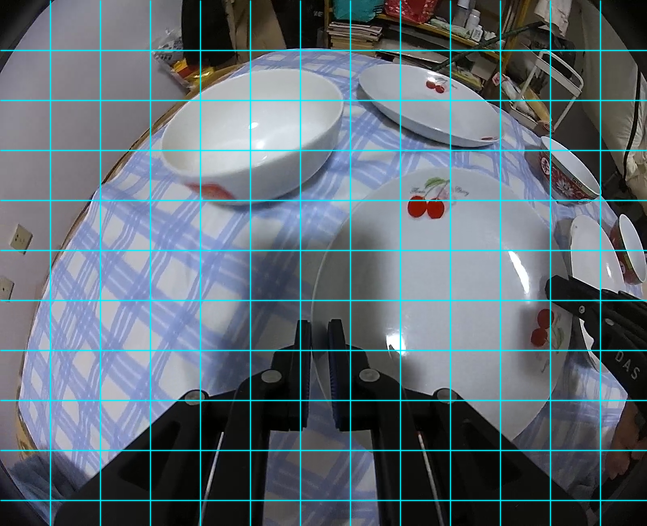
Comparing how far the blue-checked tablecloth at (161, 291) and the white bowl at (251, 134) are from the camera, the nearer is the blue-checked tablecloth.
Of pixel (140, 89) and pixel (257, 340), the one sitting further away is pixel (140, 89).
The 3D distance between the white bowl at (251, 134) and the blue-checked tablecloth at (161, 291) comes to 6.3 in.
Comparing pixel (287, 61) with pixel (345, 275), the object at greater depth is pixel (287, 61).
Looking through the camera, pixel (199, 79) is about 27.7 in away.
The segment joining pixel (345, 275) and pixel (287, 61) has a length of 15.3 in.
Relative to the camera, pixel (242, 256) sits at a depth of 6.6 in.
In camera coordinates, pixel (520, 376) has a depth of 5.1 in.
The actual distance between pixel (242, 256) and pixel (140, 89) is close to 41.8 in.
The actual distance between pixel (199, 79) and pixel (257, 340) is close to 41.4 in.
